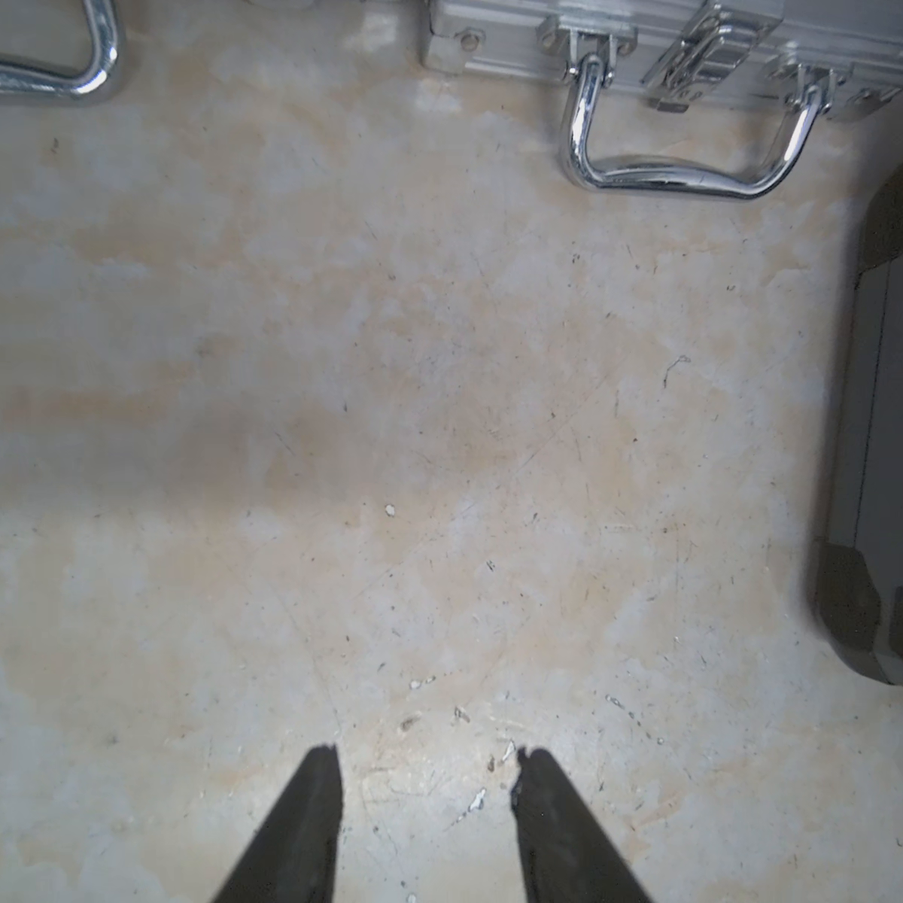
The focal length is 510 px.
[INFO] end effector advance needed to reach the silver latch at (721, 35): 6.0 inches.
[INFO] the silver latch at (721, 35) left/right of gripper: Right.
[INFO] Hand cam up/down from the tool axis for the silver latch at (721, 35): Up.
